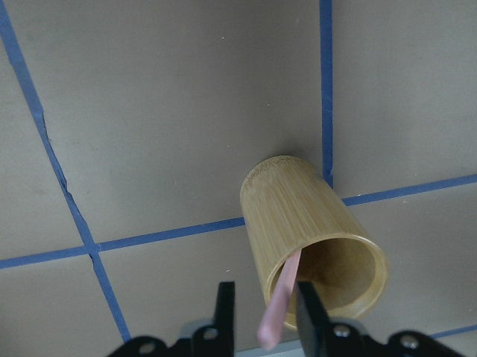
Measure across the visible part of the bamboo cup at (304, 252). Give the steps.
True size ≈ 14.4 cm
Opposite edges: (245, 179), (356, 317)
Size in pixels = sqrt((356 - 245)^2 + (317 - 179)^2) = 177 px
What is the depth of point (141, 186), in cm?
31.4
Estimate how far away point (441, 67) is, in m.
0.30
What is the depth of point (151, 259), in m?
0.35
